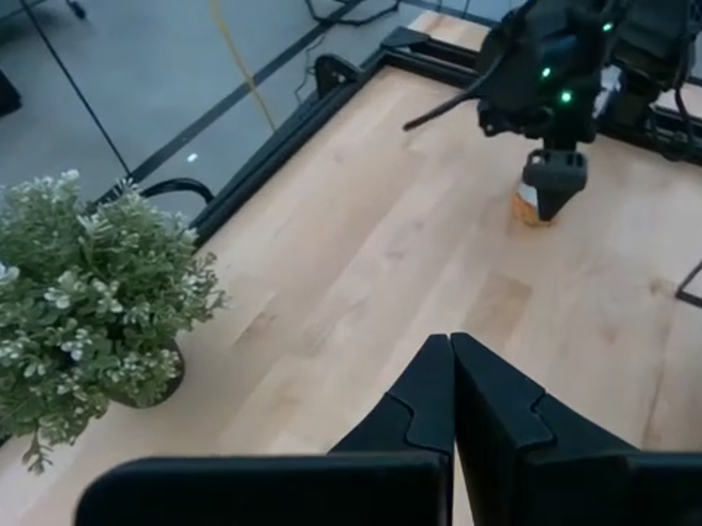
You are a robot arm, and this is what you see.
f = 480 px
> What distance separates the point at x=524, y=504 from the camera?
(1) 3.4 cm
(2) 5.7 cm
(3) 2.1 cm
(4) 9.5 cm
2
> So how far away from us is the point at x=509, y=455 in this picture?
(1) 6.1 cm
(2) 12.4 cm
1
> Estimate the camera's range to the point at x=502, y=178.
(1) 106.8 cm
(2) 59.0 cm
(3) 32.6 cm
2
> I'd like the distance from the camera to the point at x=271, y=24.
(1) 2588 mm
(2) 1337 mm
1
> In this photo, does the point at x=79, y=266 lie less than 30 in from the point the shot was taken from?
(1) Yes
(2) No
1
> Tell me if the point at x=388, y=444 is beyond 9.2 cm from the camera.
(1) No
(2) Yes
1
